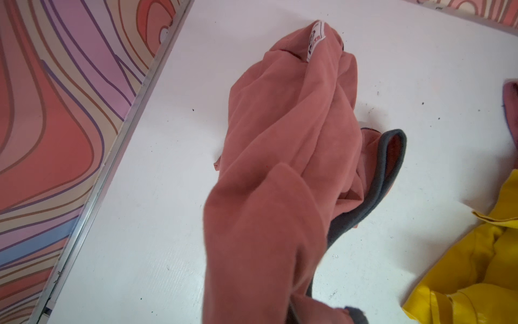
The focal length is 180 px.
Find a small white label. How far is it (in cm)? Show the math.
Pixel: (317, 35)
Edge pixels: (309, 60), (322, 21)
Size in the image = sqrt((322 - 309)^2 + (60 - 21)^2) = 41 px
Real size: about 4.4 cm
Depth = focal length * real size / size in the image = 180 * 4.4 / 41 = 19.3 cm
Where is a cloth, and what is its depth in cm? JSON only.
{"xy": [258, 268], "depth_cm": 8.0}
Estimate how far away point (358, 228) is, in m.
0.253
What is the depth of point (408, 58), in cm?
28.6
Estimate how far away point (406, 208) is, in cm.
25.4
